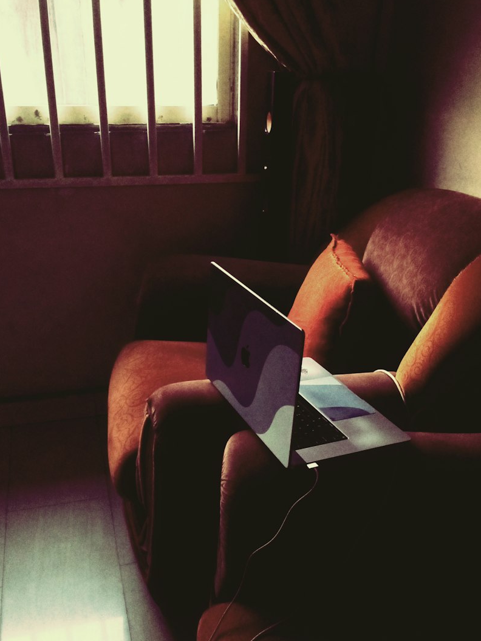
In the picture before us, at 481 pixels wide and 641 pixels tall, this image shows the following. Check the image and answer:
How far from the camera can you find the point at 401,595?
0.95m

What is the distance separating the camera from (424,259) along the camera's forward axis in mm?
1376

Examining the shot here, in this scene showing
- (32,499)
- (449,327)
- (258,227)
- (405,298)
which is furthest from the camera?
(258,227)

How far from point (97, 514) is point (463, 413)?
1121 mm

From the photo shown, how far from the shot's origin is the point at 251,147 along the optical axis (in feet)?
7.19

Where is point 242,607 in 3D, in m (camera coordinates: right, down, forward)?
(0.00, 0.47, 0.92)

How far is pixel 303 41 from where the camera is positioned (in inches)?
76.8

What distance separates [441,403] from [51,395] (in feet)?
5.36

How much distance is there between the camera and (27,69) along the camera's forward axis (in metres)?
1.98

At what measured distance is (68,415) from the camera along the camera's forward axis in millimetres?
2217

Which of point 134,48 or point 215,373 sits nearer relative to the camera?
point 215,373

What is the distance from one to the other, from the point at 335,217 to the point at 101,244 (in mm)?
860

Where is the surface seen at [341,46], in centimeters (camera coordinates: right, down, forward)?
(35, -94, 202)

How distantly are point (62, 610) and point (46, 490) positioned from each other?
0.49 m

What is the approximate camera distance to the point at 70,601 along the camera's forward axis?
1.40 metres

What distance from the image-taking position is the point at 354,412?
105 cm

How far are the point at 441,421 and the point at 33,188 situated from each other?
1.58 metres

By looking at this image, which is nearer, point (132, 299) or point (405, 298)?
point (405, 298)

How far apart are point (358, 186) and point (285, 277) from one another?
1.45 ft

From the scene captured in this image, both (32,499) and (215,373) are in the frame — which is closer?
(215,373)

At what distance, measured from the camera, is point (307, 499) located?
0.89 meters

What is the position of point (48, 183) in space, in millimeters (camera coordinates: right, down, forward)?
(-667, -472, 2018)

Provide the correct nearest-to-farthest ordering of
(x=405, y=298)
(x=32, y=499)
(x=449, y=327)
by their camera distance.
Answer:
(x=449, y=327), (x=405, y=298), (x=32, y=499)
